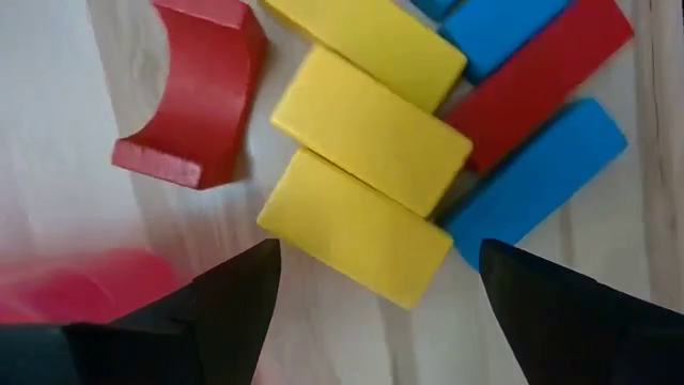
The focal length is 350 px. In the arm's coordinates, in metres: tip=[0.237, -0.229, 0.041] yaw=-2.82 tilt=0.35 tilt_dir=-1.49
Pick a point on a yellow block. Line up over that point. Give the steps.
Yellow block: pixel (326, 213)
Where the gripper would land: (374, 254)
Gap right in the picture: about -0.015 m
Gap up in the picture: about 0.014 m
Picture right, in the arm's axes = (cos(yaw), sin(yaw)) = (cos(-2.82), sin(-2.82)) = (-0.949, -0.316)
Picture up, in the arm's axes = (-sin(yaw), cos(yaw)) = (0.316, -0.949)
Move = gap right * picture right + gap up * picture up = -0.015 * (-0.949, -0.316) + 0.014 * (0.316, -0.949) = (0.019, -0.009) m
New position = tip + move = (0.237, -0.229) + (0.019, -0.009) = (0.256, -0.238) m
Distance to move = sqrt(0.019^2 + (-0.009)^2) = 0.021 m
Lined up already (within 0.02 m)? 0.021 >= 0.02, so no
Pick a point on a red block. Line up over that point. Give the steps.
Red block: pixel (509, 106)
Where the gripper would land: (374, 254)
Gap right in the picture: about 0.051 m
Gap up in the picture: about 0.052 m
Picture right, in the arm's axes = (cos(yaw), sin(yaw)) = (cos(-2.82), sin(-2.82)) = (-0.949, -0.316)
Picture up, in the arm's axes = (-sin(yaw), cos(yaw)) = (0.316, -0.949)
Move = gap right * picture right + gap up * picture up = 0.051 * (-0.949, -0.316) + 0.052 * (0.316, -0.949) = (-0.032, -0.065) m
New position = tip + move = (0.237, -0.229) + (-0.032, -0.065) = (0.205, -0.294) m
Distance to move = sqrt((-0.032)^2 + (-0.065)^2) = 0.072 m
Lined up already (within 0.02 m)? 0.072 >= 0.02, so no
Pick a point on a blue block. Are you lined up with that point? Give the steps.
Blue block: pixel (578, 143)
Where the gripper would land: (374, 254)
Gap right in the picture: about 0.079 m
Gap up in the picture: about 0.038 m
Picture right, in the arm's axes = (cos(yaw), sin(yaw)) = (cos(-2.82), sin(-2.82)) = (-0.949, -0.316)
Picture up, in the arm's axes = (-sin(yaw), cos(yaw)) = (0.316, -0.949)
Move = gap right * picture right + gap up * picture up = 0.079 * (-0.949, -0.316) + 0.038 * (0.316, -0.949) = (-0.063, -0.061) m
New position = tip + move = (0.237, -0.229) + (-0.063, -0.061) = (0.174, -0.290) m
Distance to move = sqrt((-0.063)^2 + (-0.061)^2) = 0.088 m
Lined up (within 0.02 m)? 0.088 >= 0.02, so no
